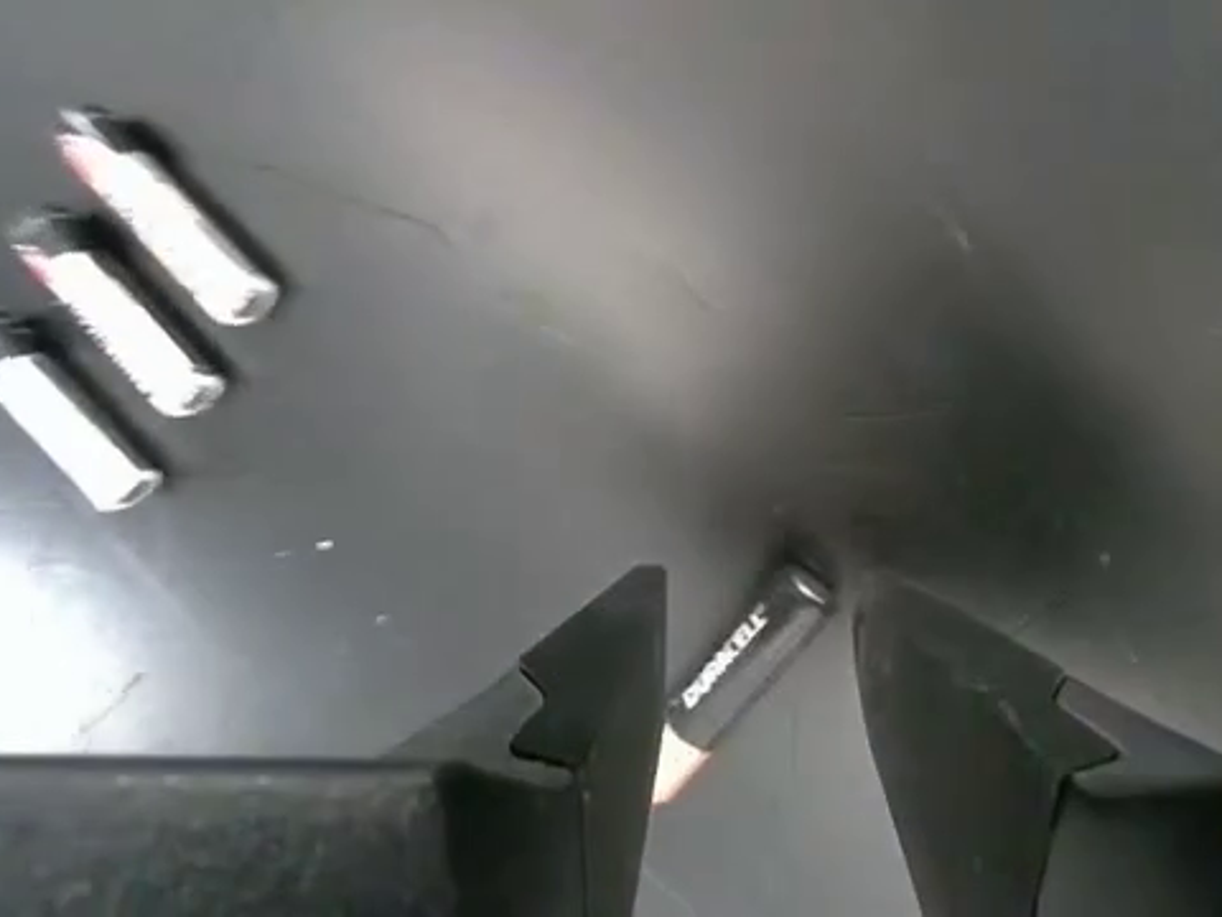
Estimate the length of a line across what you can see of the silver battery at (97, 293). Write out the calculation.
True span ≈ 5.0 cm
Edges: (25, 215), (203, 408)
Apparent span = √((203 - 25)² + (408 - 215)²) = 263 px
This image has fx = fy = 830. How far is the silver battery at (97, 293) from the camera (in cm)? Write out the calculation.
Distance = focal length × true span / apparent span = 830 × 5.0 / 263 = 15.8 cm
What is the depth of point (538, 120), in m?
0.129
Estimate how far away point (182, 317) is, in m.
0.153
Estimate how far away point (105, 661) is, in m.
0.177
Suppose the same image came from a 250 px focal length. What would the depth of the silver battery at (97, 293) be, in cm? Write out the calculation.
Distance = focal length × true span / apparent span = 250 × 5.0 / 263 = 4.8 cm
